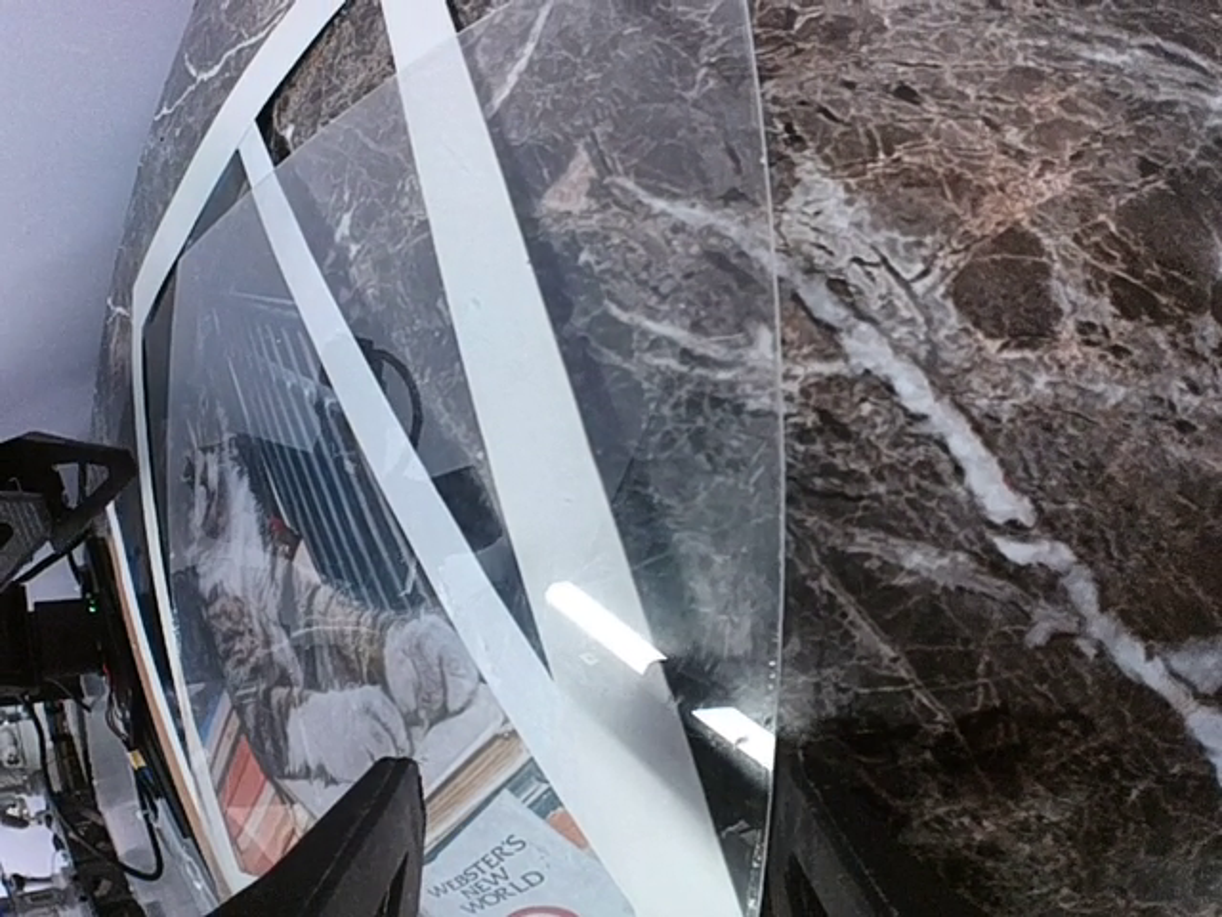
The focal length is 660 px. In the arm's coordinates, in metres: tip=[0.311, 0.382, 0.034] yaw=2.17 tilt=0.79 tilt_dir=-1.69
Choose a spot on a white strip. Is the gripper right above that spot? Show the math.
White strip: at (642, 816)
Spot straight below the gripper: (658, 755)
Offset right in the picture ≈ -0.003 m
Offset up in the picture ≈ -0.014 m
Picture right, in the arm's axes = (cos(yaw), sin(yaw)) = (cos(2.17), sin(2.17)) = (-0.564, 0.826)
Picture up, in the arm's axes = (-sin(yaw), cos(yaw)) = (-0.826, -0.564)
Move = offset right × picture right + offset up × picture up = -0.003 × (-0.564, 0.826) + (-0.014) × (-0.826, -0.564) = (0.013, 0.005) m
Target = tip + move = (0.311, 0.382) + (0.013, 0.005) = (0.324, 0.387) m
Distance to move = √(0.013² + 0.005²) = 0.014 m
Lined up (within 0.02 m)? 0.014 < 0.02, so yes
